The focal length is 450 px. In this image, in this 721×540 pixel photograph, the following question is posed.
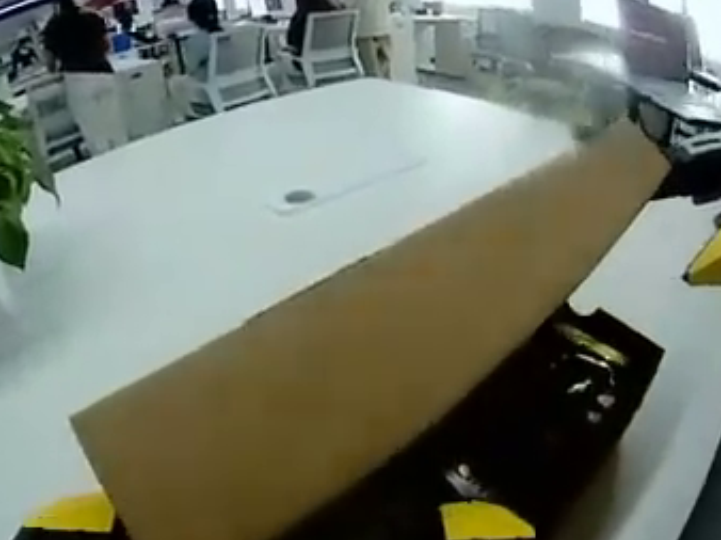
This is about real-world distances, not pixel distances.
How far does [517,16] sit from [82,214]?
456.7 cm

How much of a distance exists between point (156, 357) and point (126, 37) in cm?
531.7

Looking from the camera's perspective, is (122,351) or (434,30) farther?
(434,30)

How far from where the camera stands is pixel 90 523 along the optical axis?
73 millimetres

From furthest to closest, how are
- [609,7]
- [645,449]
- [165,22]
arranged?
[609,7], [165,22], [645,449]

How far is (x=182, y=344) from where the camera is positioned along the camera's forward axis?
15.71 inches

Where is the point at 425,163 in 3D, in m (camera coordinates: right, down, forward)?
(0.112, -0.177, 0.737)

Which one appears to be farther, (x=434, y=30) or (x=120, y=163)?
(x=434, y=30)

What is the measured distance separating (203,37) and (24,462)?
103.41 inches

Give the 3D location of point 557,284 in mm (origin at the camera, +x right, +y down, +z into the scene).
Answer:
(67, 4, 142)

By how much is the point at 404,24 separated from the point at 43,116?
3106mm

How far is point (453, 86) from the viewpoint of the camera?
4.171m

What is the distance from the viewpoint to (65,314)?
1.441 ft

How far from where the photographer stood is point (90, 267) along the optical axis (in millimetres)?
517

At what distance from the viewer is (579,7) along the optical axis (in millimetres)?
3527

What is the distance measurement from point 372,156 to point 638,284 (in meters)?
0.481

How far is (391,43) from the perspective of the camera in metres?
3.578

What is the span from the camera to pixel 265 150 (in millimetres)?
820

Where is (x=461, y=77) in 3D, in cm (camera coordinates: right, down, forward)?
(112.2, -199.8, 435.8)

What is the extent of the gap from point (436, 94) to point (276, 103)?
0.428 meters

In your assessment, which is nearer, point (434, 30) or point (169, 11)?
point (169, 11)

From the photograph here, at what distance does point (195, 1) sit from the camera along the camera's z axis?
225.5cm

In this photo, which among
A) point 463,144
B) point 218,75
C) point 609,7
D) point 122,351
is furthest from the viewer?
point 609,7
